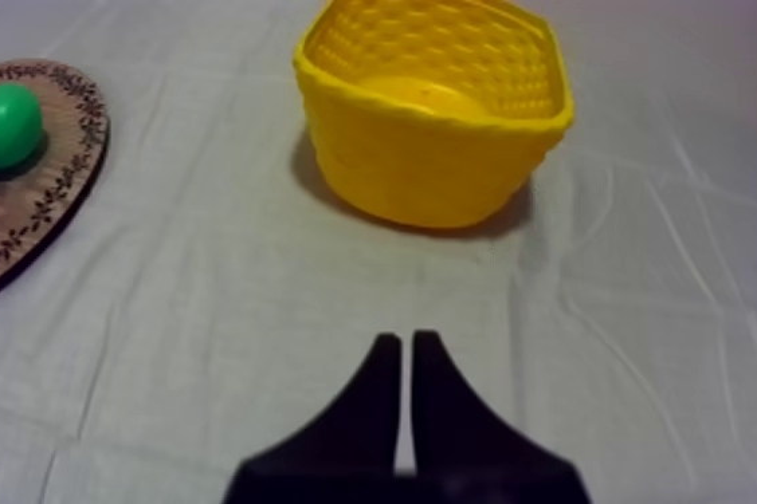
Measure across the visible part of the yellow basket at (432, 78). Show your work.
Actual span ≈ 16.2 cm
Edge pixels: (306, 113), (572, 113)
Span in pixels = 572 − 306 = 266 px
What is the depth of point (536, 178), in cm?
43.0
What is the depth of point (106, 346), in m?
0.25
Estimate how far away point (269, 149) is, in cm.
37.9
